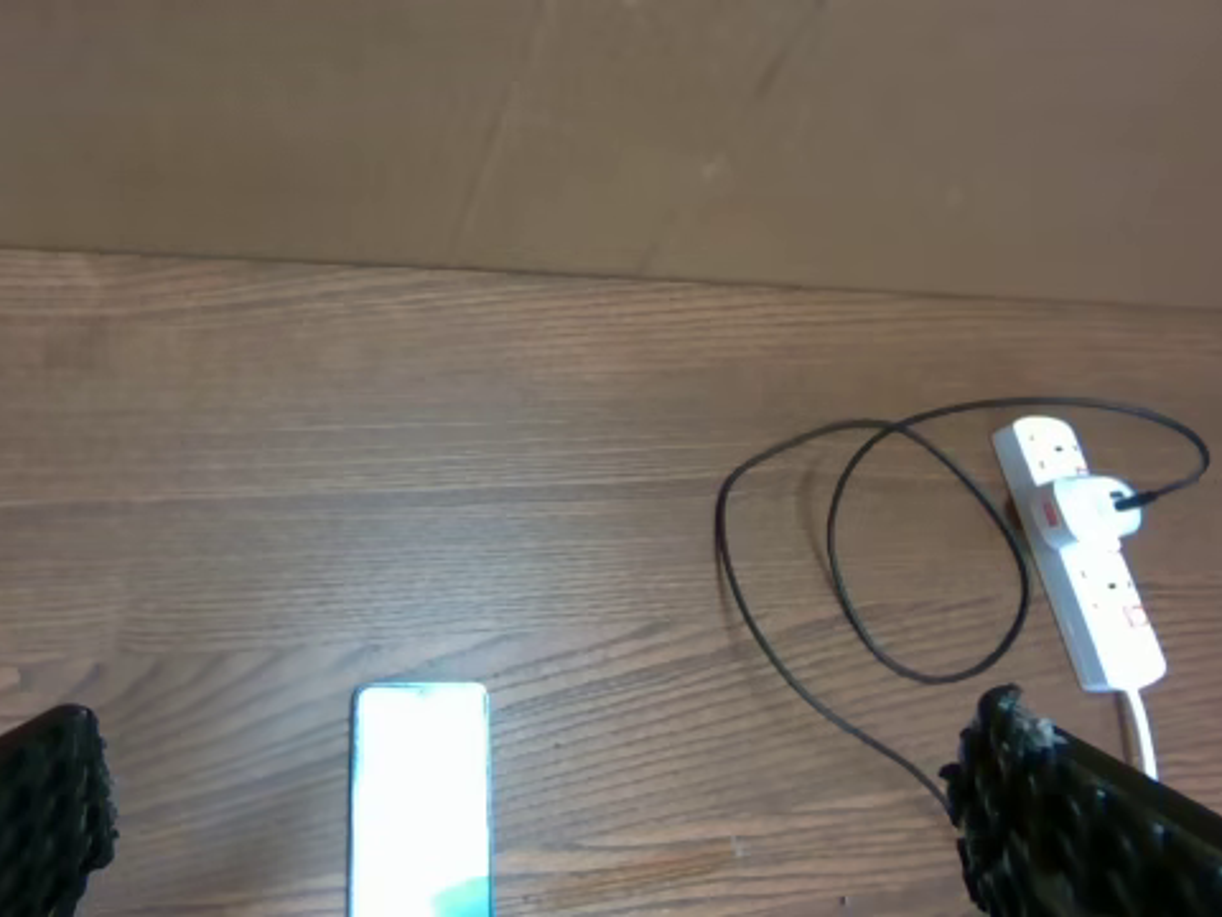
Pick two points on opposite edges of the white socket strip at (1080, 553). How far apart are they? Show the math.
Real span ≈ 6.2 cm
Opposite edges: (1040, 569), (1114, 540)
Span in the image = sqrt((1114 - 1040)^2 + (569 - 540)^2) = 79 px
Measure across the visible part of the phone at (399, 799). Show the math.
Real span ≈ 7.3 cm
Opposite edges: (352, 799), (487, 799)
Span in the image = 487 - 352 = 135 px
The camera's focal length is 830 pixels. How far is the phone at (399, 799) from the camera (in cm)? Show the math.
Distance from the camera = focal length * real span / span in the image = 830 * 7.3 / 135 = 44.9 cm
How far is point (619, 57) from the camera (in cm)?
43.4
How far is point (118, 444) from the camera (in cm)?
48.1
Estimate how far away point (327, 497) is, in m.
0.50
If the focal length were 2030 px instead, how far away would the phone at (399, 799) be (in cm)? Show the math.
Distance from the camera = focal length * real span / span in the image = 2030 * 7.3 / 135 = 109.8 cm
